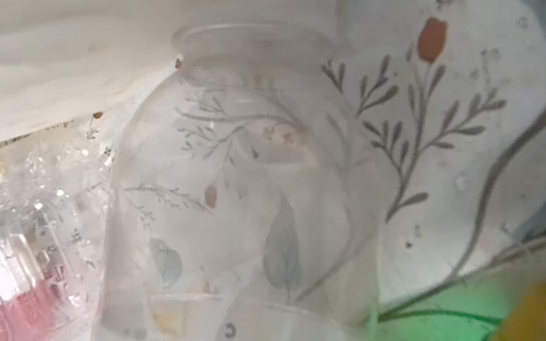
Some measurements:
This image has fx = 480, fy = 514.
How far away does pixel x=46, y=251 sit from the point where this was shot in centimetres? Tell me briefly.
Answer:
14.3 cm, roughly.
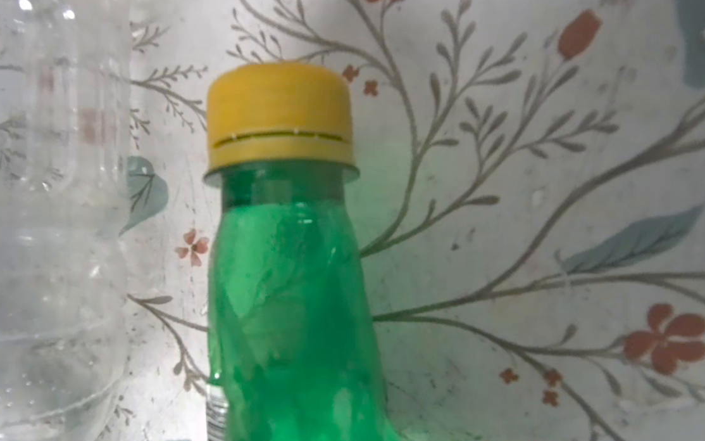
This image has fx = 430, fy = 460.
How far away does pixel x=169, y=329 sit from the point where this was shot in centimetres? Tell me briefly.
Answer:
13.0 cm, roughly.
